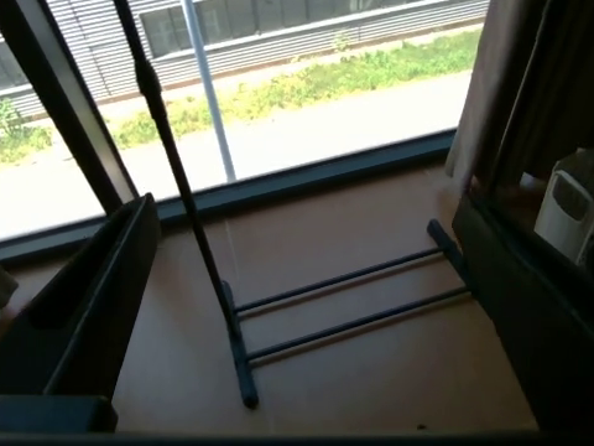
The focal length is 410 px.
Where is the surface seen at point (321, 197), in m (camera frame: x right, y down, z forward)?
(0.101, -0.106, 1.686)

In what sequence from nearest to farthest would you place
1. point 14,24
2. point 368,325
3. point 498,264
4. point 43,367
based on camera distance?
1. point 43,367
2. point 498,264
3. point 14,24
4. point 368,325

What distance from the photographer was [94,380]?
0.135 m

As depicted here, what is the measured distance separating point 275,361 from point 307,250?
442mm

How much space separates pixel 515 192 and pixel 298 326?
913 millimetres

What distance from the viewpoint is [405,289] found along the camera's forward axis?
1358 millimetres

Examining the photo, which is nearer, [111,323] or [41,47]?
[111,323]

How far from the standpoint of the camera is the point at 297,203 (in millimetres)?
1664

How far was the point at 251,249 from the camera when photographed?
1.516 meters

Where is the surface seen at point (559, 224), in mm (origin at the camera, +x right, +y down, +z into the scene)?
(681, 5, 1062)

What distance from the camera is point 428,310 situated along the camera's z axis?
1287 millimetres

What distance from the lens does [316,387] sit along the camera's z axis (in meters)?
1.130

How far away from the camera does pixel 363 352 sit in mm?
1210

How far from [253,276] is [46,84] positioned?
846mm

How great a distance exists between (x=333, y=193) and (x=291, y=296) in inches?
21.24

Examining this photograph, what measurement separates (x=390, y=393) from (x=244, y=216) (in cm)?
85.4

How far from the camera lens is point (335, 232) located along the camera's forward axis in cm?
155.4

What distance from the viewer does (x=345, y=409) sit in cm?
110.5

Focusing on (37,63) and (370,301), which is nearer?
(37,63)

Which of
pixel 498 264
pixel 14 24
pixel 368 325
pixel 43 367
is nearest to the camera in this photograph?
pixel 43 367

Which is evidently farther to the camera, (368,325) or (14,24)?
(368,325)

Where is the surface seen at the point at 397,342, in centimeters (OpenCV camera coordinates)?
(30.5, 36.1, 122.7)

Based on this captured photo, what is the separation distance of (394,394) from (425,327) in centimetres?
23.6
